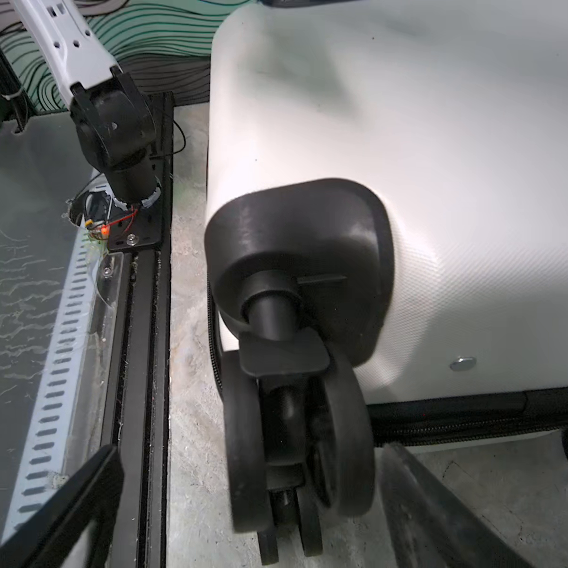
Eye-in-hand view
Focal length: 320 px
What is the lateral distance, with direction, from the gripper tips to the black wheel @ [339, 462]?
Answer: Right by 34 mm.
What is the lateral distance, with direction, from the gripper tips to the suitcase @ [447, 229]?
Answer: Right by 78 mm.
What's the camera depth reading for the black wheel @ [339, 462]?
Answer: 112 mm.
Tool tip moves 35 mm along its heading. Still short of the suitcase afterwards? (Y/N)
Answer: Y.
